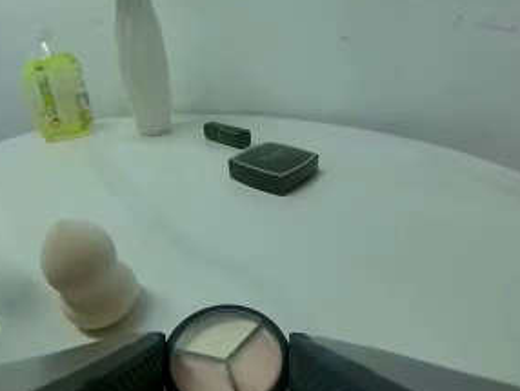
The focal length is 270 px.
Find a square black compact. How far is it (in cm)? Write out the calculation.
Location: (273, 164)
Edges: (232, 157), (311, 177)
Size in pixels = sqrt((311 - 232)**2 + (177 - 157)**2) = 81 px
Actual size ~ 7.5 cm
Depth = focal length * actual size / size in pixels = 270 * 7.5 / 81 = 25.0 cm
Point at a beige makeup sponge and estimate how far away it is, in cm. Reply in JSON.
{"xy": [86, 275], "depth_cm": 10.9}
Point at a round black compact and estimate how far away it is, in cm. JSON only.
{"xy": [226, 366], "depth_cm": 9.4}
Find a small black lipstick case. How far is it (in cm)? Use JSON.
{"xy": [226, 131], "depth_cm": 34.3}
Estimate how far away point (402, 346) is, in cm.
10.7
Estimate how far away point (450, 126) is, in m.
0.335
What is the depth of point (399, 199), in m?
0.213
